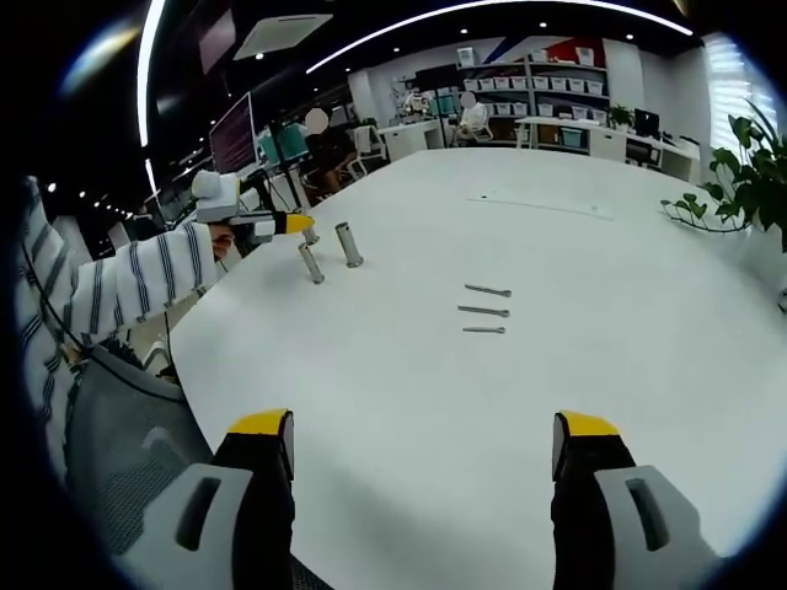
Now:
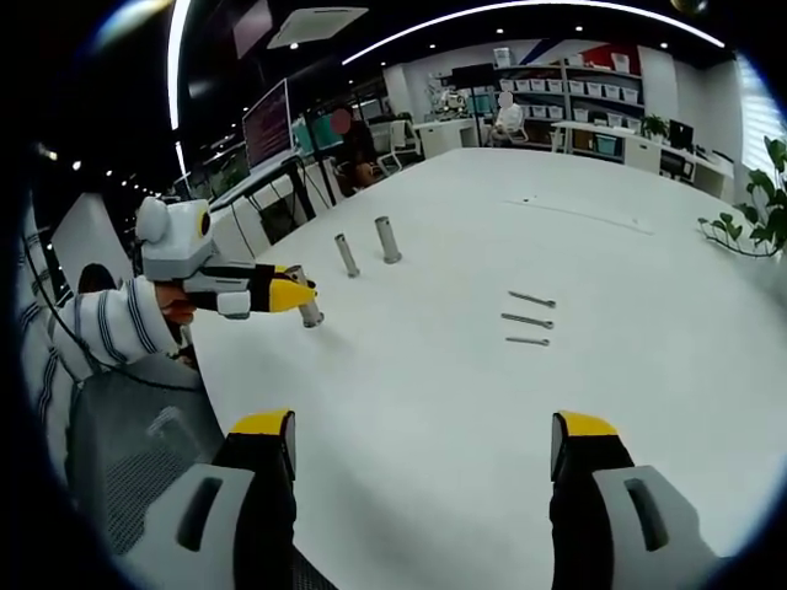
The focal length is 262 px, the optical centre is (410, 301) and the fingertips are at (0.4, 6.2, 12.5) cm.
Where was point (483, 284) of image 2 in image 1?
[441, 280]
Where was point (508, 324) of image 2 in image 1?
[465, 316]
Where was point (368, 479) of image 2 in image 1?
[360, 479]
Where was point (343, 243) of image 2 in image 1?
[307, 252]
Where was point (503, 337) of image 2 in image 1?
[460, 328]
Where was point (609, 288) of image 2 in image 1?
[567, 275]
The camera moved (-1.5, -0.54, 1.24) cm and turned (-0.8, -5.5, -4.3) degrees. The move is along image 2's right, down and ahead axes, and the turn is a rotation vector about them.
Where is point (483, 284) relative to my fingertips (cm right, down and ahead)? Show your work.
In image 1: (441, 280)
Lens distortion: too large to triangulate
Depth by eye ≈ 28.6 cm
Right of the camera ≈ 8.3 cm
Down from the camera ≈ -1.9 cm
Offset = (right, down, depth) - fingertips = (8.3, -1.9, 28.6) - (0.4, 6.2, 12.5) = (7.9, -8.1, 16.1) cm
Between the fingers? no
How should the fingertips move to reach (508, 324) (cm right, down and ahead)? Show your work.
In image 1: (465, 316)
Lens distortion: too large to triangulate
Depth by eye ≈ 23.5 cm
Right of the camera ≈ 9.3 cm
Down from the camera ≈ 2.2 cm
Offset = (right, down, depth) - fingertips = (9.3, 2.2, 23.5) - (0.4, 6.2, 12.5) = (8.9, -4.0, 11.0) cm
Between the fingers? no
